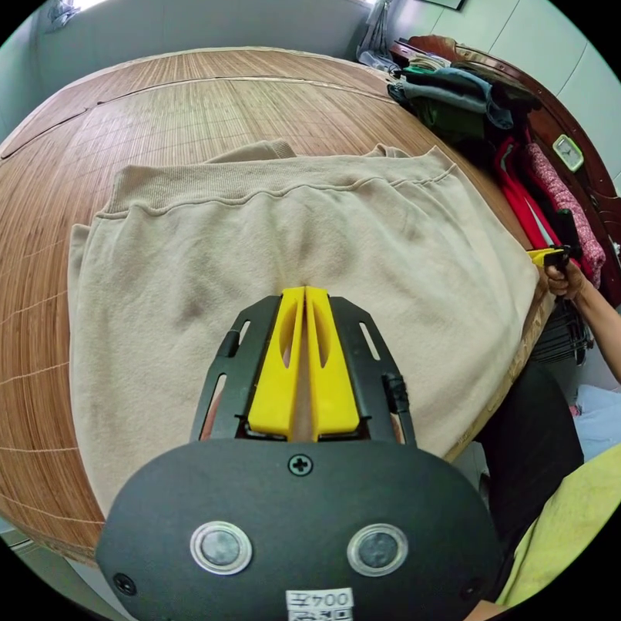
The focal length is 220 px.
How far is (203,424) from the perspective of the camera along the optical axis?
0.061m

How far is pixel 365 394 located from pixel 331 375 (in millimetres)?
14

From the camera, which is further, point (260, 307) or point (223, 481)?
point (260, 307)

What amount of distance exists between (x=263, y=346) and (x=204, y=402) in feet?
0.106

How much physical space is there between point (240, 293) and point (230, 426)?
0.321ft

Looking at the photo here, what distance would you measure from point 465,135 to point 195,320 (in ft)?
3.412

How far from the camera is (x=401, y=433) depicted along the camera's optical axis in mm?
65

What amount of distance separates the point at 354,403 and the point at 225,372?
0.157 feet

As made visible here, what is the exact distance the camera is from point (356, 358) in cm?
8.5

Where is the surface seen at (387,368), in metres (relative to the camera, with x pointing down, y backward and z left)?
(0.023, -0.082, -0.030)

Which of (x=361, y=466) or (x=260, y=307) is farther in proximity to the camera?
(x=260, y=307)

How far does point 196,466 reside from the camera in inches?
1.74

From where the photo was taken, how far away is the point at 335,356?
87 millimetres

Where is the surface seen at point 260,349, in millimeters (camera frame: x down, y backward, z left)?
(16, -85, 20)

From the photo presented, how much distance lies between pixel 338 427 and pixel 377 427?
0.042ft

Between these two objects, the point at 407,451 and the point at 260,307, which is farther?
the point at 260,307

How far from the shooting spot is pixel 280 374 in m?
0.078

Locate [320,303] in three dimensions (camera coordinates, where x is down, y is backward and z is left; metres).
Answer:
(-0.003, -0.114, -0.005)

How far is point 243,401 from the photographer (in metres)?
0.068

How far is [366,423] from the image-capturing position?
6.5cm

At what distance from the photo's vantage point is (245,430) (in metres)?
0.063
